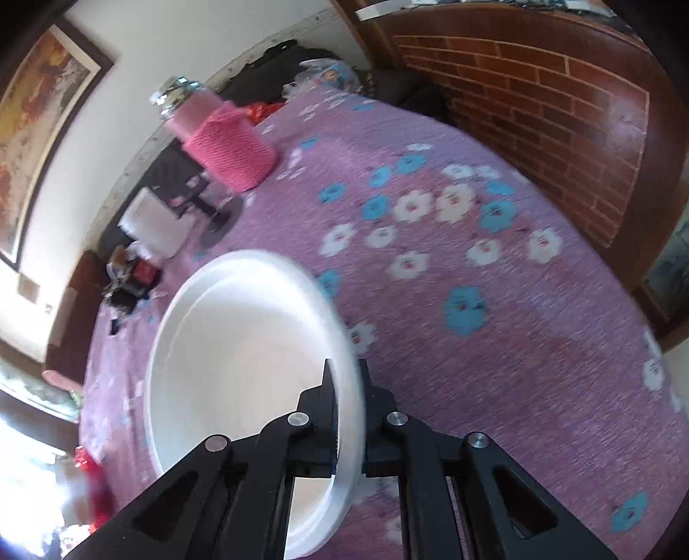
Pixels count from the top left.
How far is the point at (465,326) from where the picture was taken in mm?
115 millimetres.
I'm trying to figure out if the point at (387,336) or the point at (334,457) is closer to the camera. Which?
The point at (334,457).
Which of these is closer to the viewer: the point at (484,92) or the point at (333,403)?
The point at (333,403).
